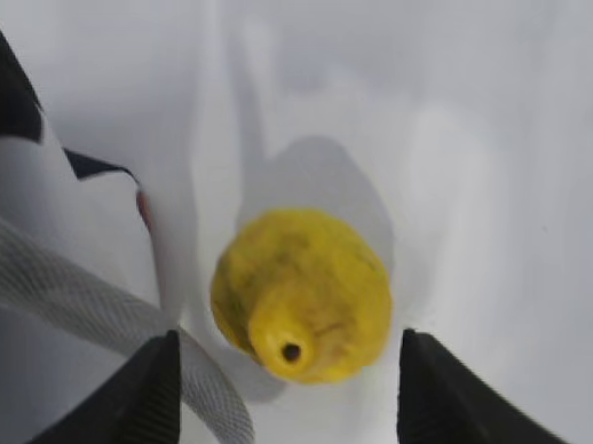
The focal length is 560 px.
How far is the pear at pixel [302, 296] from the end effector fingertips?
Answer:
roughly 6.7 centimetres
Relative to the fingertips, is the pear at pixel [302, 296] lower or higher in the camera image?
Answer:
higher
